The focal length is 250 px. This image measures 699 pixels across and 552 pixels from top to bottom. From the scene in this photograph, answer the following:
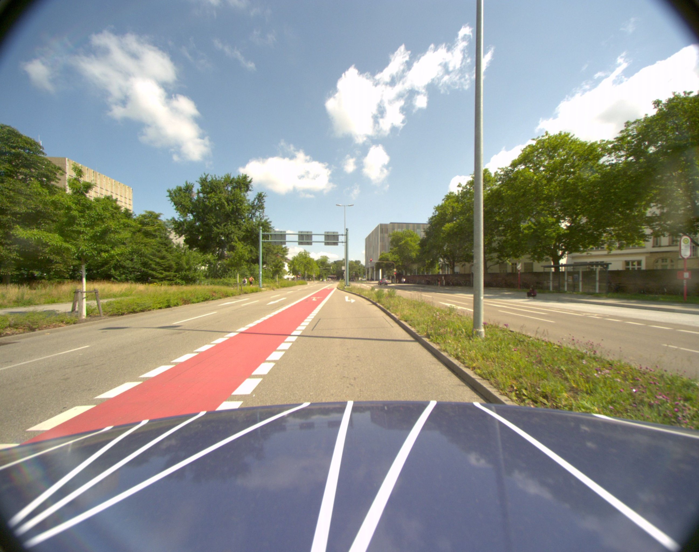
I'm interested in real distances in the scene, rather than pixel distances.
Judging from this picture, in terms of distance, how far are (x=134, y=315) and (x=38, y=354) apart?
5977 millimetres

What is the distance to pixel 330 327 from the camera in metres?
8.42

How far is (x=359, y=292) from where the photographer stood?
70.9 feet

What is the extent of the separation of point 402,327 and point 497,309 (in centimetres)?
835

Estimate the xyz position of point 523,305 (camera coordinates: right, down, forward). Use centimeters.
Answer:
(1101, 172, 1564)

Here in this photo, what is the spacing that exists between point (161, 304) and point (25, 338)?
5594mm

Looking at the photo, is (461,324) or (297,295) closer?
(461,324)

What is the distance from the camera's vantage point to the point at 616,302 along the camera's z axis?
15212mm

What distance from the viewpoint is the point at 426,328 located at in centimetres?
693

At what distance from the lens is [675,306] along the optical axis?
12833mm

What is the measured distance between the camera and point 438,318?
26.1 feet

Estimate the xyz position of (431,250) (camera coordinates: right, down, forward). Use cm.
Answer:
(1487, -526, 4558)

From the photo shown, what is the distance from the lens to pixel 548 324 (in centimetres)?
872

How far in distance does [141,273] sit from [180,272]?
432 centimetres

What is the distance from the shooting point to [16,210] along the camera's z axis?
48.8ft

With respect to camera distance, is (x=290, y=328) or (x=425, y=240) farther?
(x=425, y=240)

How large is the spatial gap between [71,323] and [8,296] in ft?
30.3

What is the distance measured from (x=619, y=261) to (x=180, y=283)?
71.4 m

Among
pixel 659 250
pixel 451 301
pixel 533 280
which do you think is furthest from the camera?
pixel 659 250

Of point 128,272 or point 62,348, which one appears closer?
point 62,348

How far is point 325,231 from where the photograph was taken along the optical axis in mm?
31111

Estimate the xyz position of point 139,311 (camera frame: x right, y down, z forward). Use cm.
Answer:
(-1003, 157, 1164)

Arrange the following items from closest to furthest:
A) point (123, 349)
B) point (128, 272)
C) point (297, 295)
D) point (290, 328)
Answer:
point (123, 349) → point (290, 328) → point (297, 295) → point (128, 272)
